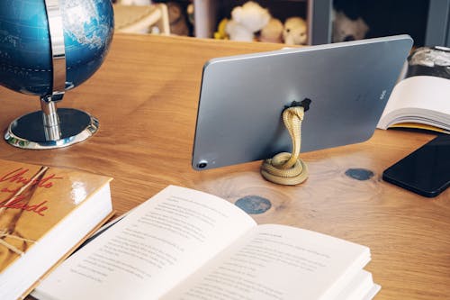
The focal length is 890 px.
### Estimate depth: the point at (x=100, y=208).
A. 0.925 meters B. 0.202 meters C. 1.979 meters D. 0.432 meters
A. 0.925 meters

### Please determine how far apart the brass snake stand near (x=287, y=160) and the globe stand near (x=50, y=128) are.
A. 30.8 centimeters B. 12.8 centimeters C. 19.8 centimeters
A. 30.8 centimeters

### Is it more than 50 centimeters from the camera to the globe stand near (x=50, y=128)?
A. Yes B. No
A. Yes

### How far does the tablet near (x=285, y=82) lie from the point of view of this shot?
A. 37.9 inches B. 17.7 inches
A. 37.9 inches

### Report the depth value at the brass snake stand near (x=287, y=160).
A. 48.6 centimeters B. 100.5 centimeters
B. 100.5 centimeters

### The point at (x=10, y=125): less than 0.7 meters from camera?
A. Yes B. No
B. No

